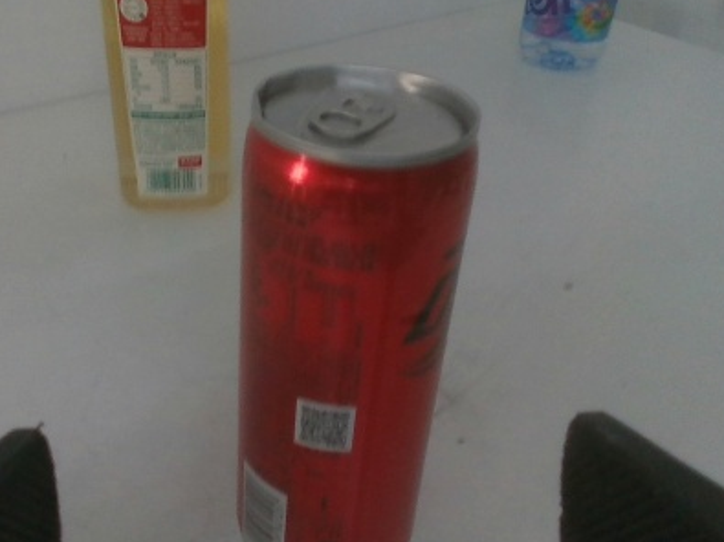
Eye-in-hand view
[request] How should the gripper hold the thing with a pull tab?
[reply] Gently around its sides, without crushing it
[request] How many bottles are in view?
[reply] Two
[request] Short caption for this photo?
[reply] Drinks on a white table
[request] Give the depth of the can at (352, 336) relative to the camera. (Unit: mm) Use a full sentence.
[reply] The z-distance from the camera to the can at (352, 336) is 198 mm.
